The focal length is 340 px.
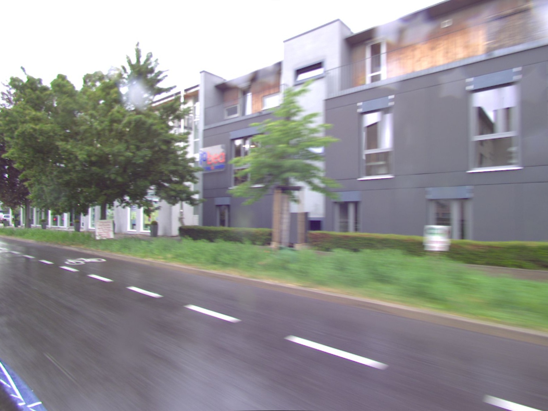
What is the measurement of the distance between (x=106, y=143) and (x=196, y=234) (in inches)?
258

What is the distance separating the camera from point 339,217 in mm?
14409

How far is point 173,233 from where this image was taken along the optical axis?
2177 centimetres

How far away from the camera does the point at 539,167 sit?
9.90 meters

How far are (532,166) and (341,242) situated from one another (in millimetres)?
6231

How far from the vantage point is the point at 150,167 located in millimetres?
14527

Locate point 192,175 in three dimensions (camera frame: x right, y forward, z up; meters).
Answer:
(-3.60, 15.18, 1.29)

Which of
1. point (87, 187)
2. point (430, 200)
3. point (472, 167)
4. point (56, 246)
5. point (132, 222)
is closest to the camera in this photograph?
point (472, 167)

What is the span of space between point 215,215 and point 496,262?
13.7 meters

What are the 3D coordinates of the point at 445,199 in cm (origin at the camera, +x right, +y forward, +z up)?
(589, 1167, 22)

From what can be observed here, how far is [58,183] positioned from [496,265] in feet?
51.4

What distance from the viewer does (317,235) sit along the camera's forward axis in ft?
44.0

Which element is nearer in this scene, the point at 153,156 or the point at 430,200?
the point at 430,200

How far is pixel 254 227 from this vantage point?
56.5ft

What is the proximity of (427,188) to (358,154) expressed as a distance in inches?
117

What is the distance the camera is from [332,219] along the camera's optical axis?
1425cm

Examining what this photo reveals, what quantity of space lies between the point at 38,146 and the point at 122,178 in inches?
127

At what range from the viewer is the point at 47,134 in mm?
11725

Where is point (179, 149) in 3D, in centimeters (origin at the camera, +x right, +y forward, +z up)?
(-367, 1341, 214)

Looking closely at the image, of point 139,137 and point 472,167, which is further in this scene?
point 139,137

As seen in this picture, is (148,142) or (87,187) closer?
(148,142)

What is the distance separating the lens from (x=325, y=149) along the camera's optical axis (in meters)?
8.30

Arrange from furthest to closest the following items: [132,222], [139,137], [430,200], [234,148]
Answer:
[132,222]
[234,148]
[139,137]
[430,200]
